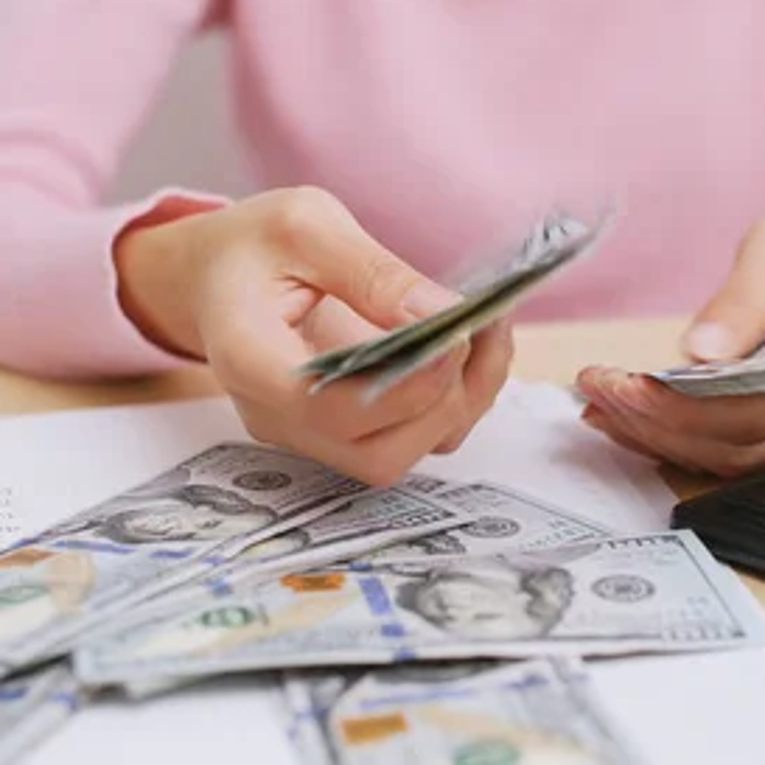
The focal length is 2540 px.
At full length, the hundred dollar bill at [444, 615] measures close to 5.8 inches.
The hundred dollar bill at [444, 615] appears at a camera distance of 22.0 inches.
